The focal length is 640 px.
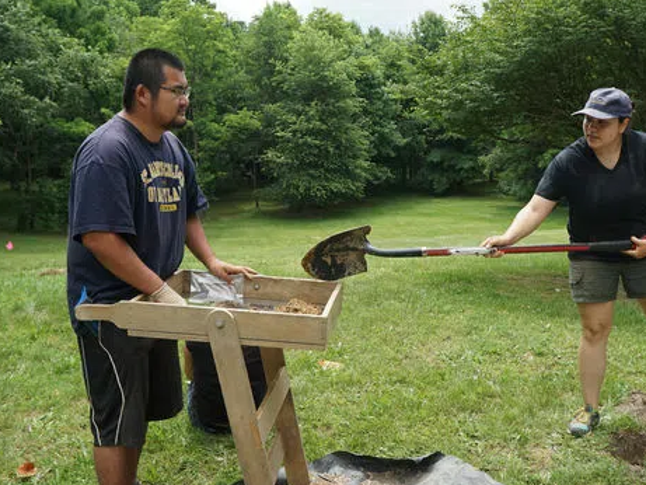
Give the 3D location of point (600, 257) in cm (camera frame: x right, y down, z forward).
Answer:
(172, 9, 390)

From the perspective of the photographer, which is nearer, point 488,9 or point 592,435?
point 592,435

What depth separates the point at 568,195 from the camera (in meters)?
3.93

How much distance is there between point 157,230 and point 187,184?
1.34 feet

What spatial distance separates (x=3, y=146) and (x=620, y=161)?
98.7 feet

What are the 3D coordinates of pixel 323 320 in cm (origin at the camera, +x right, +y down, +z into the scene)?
(0, 30, 247)

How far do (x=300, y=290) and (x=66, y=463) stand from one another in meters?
1.94

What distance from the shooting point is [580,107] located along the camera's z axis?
31.9 ft

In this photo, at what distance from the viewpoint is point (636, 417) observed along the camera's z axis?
4225 millimetres

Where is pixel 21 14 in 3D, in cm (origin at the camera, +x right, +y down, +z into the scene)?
(-1267, -963, 2792)

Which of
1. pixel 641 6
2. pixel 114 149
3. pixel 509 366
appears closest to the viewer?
pixel 114 149

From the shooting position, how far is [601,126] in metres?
3.72

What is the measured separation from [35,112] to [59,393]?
23771 millimetres

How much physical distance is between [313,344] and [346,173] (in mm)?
31857

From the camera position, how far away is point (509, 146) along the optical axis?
42.6 ft

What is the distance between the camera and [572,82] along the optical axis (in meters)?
9.57

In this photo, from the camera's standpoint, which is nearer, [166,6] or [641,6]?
[641,6]

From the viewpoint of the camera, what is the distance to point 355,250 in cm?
341

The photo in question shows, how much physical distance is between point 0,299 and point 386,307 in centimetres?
466

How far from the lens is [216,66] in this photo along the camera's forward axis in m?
33.7

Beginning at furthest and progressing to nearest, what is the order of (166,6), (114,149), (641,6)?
1. (166,6)
2. (641,6)
3. (114,149)

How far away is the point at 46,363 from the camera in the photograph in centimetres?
573
